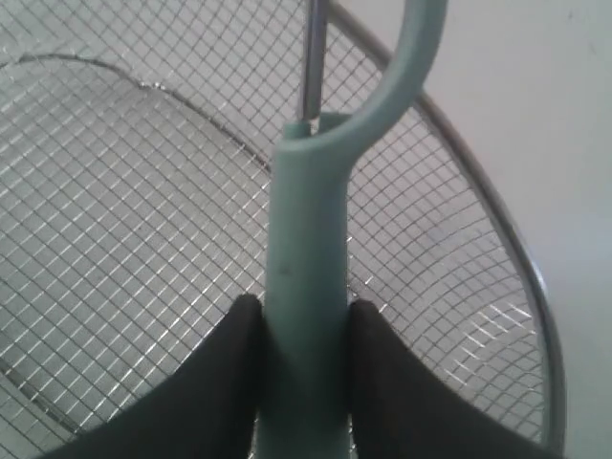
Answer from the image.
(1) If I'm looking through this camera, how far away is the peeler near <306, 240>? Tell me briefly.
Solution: Somewhere near 99 mm.
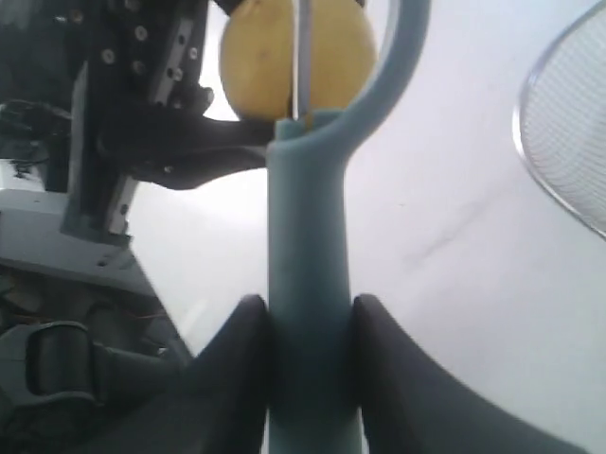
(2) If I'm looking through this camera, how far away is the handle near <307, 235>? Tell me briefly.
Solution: Somewhere near 101 mm.
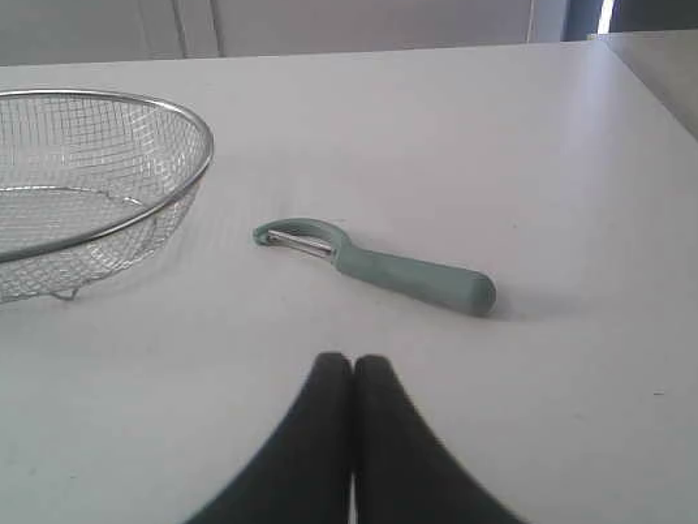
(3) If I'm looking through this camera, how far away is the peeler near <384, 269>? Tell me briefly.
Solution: Somewhere near 377 mm.
